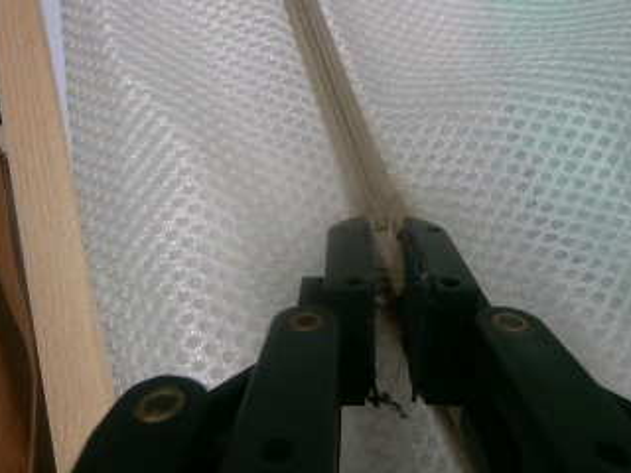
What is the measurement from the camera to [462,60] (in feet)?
0.446

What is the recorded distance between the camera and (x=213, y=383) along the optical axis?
3.55 inches

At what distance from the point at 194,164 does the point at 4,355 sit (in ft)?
0.366

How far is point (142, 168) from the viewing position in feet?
0.406

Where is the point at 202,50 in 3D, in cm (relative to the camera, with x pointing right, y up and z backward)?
(-3.6, 6.0, -13.9)

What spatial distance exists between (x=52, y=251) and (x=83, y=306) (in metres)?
0.022

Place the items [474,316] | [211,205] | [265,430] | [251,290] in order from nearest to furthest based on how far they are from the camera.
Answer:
[265,430]
[474,316]
[251,290]
[211,205]

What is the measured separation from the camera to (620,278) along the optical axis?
109mm

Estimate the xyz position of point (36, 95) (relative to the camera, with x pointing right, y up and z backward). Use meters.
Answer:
(-0.097, 0.049, -0.155)

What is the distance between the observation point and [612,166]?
110 mm

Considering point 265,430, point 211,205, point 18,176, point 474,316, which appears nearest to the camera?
point 265,430

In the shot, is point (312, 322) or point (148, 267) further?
point (148, 267)

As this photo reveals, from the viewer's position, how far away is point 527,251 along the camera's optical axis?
115 millimetres

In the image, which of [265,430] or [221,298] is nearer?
[265,430]

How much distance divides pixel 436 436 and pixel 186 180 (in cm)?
9.1

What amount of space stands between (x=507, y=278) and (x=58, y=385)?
132mm

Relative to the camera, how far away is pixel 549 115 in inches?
4.61

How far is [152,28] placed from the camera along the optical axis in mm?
140

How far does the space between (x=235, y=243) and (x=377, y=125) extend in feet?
0.164

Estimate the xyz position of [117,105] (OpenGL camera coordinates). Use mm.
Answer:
(-58, 39, -129)

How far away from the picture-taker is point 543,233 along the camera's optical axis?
114 mm

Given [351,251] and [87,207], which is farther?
[87,207]
